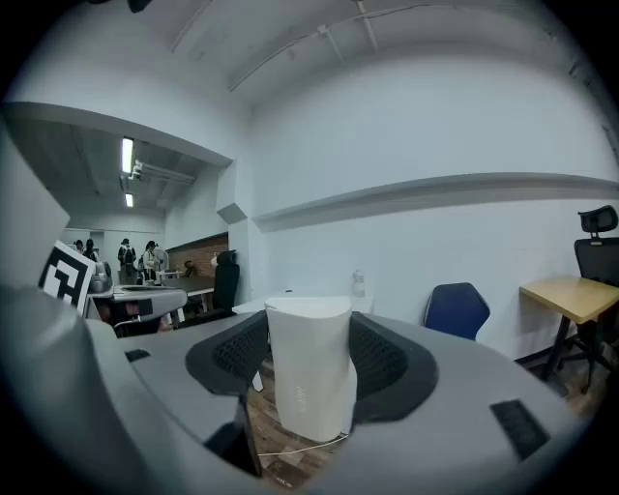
Can you measure the white table at (x=254, y=305) to pixel (x=292, y=221) in cm?

76.3

Using depth, how far is pixel (x=322, y=281) from pixel (x=324, y=280) in cm?

2.1

Relative to the camera, is pixel (x=322, y=281) farther off than the white table at (x=254, y=305)?

yes

Give an estimate of the distance between pixel (x=330, y=113) and pixel (x=326, y=241). Answer in cm.

105.5

